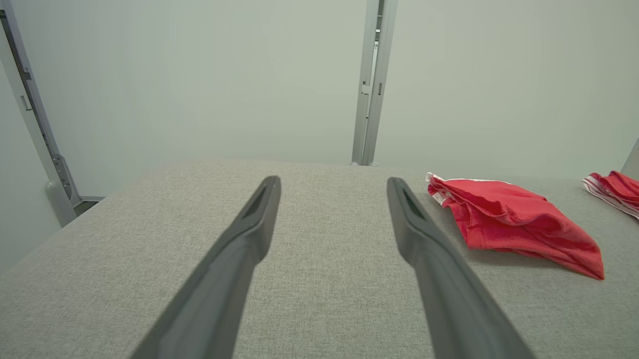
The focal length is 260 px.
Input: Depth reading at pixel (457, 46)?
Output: 70.6 cm
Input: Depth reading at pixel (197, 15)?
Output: 67.8 cm
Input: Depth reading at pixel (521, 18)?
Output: 66.7 cm
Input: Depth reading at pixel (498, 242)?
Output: 27.2 cm
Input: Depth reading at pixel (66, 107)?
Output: 79.1 cm
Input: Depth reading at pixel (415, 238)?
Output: 8.0 cm
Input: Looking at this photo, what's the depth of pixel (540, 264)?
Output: 29.2 cm
